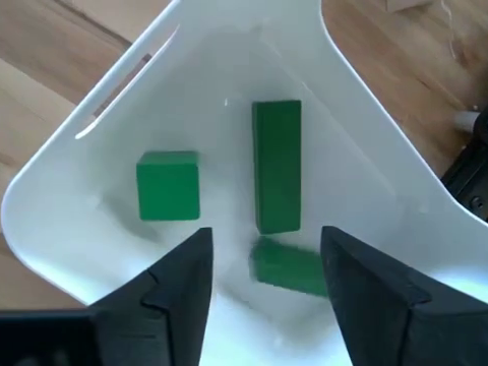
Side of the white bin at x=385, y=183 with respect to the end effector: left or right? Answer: right
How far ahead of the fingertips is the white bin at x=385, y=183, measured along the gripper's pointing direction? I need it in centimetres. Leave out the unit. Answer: 10.9
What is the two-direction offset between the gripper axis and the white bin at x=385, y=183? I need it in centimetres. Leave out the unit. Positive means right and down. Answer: 8.7, 2.2
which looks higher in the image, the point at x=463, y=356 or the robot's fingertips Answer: the robot's fingertips
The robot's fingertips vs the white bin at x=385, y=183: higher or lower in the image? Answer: lower
